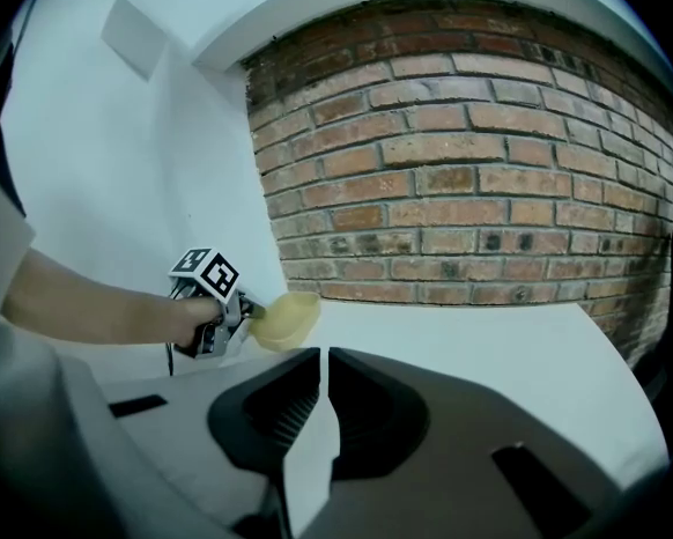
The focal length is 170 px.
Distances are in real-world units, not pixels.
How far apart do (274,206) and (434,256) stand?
393 millimetres

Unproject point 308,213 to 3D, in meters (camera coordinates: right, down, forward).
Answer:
(-0.066, -0.132, 0.395)

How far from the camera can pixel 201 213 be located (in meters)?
0.289

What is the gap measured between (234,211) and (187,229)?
11.4 centimetres

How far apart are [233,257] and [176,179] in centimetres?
20.2

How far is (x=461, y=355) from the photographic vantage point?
24.5 cm

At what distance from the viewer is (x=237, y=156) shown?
13.39 inches

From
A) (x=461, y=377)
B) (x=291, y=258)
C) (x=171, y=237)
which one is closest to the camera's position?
(x=461, y=377)

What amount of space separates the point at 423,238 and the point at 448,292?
13.4cm

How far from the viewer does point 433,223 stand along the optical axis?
0.313 metres

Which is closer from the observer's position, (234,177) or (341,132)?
(341,132)

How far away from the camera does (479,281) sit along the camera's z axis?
1.045ft

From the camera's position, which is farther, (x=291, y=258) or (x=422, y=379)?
(x=291, y=258)

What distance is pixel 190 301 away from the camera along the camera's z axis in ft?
0.646

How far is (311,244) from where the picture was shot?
16.69 inches

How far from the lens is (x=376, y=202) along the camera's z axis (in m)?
0.336

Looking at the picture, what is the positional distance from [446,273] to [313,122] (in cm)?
42.8

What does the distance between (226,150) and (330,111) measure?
249 mm

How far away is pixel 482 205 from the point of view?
0.266m

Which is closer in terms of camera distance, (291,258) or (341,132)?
(341,132)

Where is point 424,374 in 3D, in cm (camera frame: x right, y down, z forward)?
(4.2, 4.9, 7.1)

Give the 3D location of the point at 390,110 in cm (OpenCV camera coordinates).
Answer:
(10.5, -29.7, 25.3)

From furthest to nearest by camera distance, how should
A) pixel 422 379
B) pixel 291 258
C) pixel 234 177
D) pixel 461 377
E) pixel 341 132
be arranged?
1. pixel 291 258
2. pixel 234 177
3. pixel 341 132
4. pixel 461 377
5. pixel 422 379
